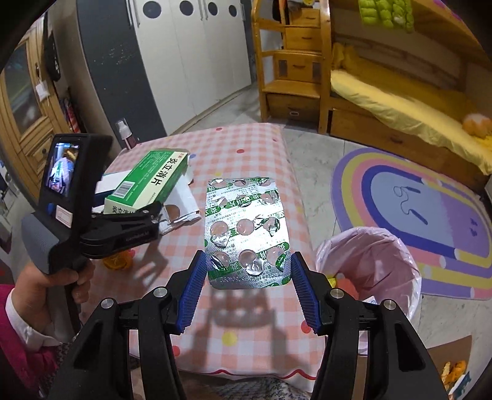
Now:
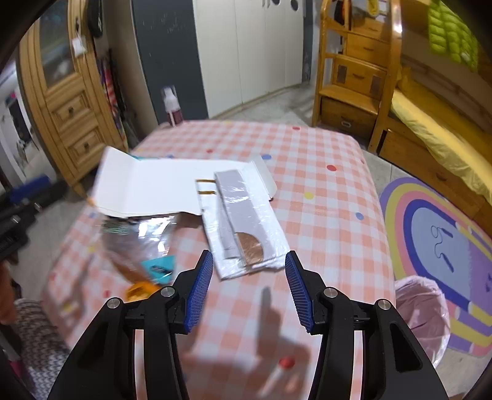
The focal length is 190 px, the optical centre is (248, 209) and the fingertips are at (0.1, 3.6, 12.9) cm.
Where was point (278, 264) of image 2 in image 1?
[190, 218]
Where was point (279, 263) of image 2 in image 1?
[190, 217]
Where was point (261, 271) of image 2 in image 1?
[182, 226]
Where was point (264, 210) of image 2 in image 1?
[182, 189]
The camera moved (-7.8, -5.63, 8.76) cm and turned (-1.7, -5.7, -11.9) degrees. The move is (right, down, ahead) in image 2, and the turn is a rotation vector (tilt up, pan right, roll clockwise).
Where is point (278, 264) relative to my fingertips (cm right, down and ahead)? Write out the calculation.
In image 1: (190, 218)
Lens distortion: small
Without the rotation = (190, 218) rotated by (1.7, 5.7, 11.9) degrees = (210, 202)
Disparity in x = 210 - 278 = -68 px
Pixels from centre = 210 - 248 = -38 px
Depth = (focal length * move right - pixels from centre * move ahead) / disparity = (190 * (-7.8) - (-38) * 8.76) / (-68) = (-1482 - (-332.88)) / (-68) = -1149.12 / (-68) = 16.9 cm
Right of the camera ≈ 2.7 cm
Down from the camera ≈ 5.1 cm
Offset = (right, down, depth) - fingertips = (2.7, 5.1, 16.9) - (0.1, 3.6, 12.9) = (2.6, 1.5, 4.0) cm
Would closing now pinch that exact spot? no
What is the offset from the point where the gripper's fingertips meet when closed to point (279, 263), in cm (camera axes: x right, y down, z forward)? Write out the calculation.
In image 1: (190, 217)
Lens distortion: small
Without the rotation = (190, 217) rotated by (1.7, 5.7, 11.9) degrees = (210, 201)
Disparity in x = 210 - 279 = -69 px
Pixels from centre = 210 - 248 = -38 px
Depth = (focal length * move right - pixels from centre * move ahead) / disparity = (190 * (-7.8) - (-38) * 8.76) / (-69) = (-1482 - (-332.88)) / (-69) = -1149.12 / (-69) = 16.7 cm
Right of the camera ≈ 2.8 cm
Down from the camera ≈ 5.0 cm
Offset = (right, down, depth) - fingertips = (2.8, 5.0, 16.7) - (0.1, 3.6, 12.9) = (2.7, 1.4, 3.8) cm
Would closing now pinch that exact spot? no
